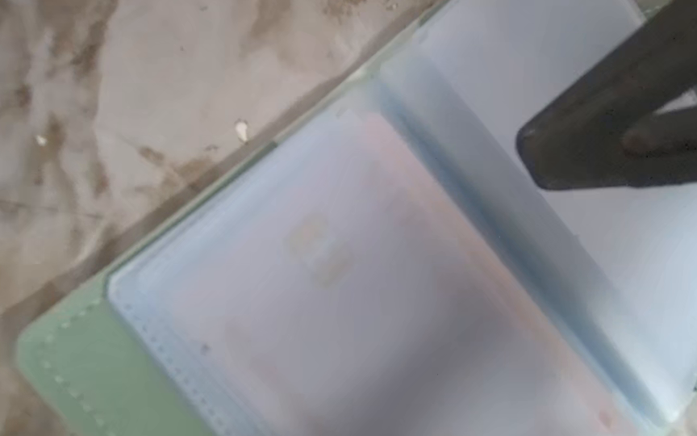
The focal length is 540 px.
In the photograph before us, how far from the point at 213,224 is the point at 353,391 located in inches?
1.47

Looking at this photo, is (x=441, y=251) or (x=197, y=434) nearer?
(x=197, y=434)

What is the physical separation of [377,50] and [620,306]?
0.250 feet

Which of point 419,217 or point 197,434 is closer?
point 197,434

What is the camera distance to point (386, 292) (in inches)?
4.05

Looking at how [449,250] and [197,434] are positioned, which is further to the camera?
[449,250]

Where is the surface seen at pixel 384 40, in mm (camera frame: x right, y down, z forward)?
(8, -36, 132)

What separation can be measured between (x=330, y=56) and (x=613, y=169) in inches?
2.50

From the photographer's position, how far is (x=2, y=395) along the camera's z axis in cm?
8.6

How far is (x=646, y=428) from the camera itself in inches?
4.55

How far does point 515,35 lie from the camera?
129 mm

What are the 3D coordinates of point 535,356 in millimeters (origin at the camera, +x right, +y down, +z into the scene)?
(38, 27, 109)

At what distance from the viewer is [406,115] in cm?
11.3

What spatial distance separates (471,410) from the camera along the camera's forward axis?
101 millimetres

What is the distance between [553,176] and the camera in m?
0.095

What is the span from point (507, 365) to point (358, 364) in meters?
0.032

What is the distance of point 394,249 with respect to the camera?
0.106 meters

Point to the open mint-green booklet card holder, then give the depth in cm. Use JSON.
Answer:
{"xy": [82, 369], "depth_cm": 8.6}
